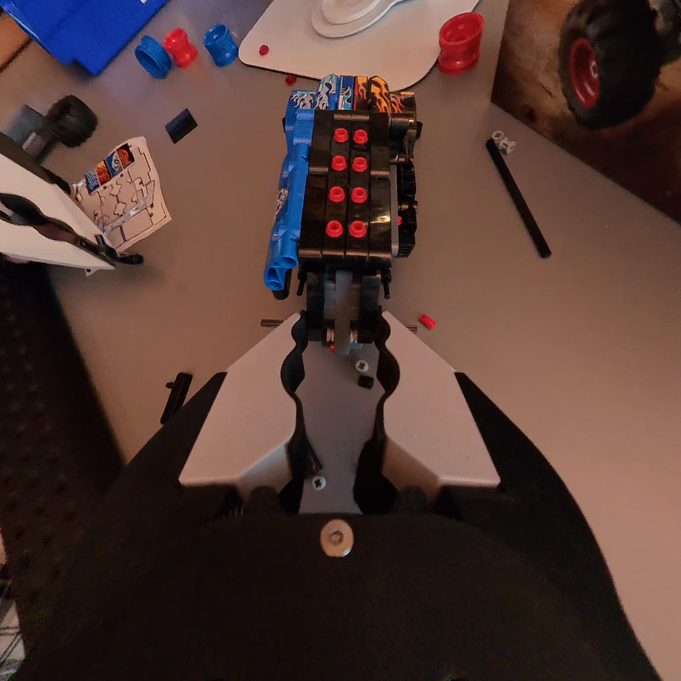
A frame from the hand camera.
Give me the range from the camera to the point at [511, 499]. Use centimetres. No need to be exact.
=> 6 centimetres
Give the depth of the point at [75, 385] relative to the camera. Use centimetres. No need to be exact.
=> 23 centimetres
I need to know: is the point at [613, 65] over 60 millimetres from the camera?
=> yes
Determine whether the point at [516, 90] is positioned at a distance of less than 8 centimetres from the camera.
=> no
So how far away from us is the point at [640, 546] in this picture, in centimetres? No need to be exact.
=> 13 centimetres
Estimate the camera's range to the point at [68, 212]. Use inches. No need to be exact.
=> 8 inches
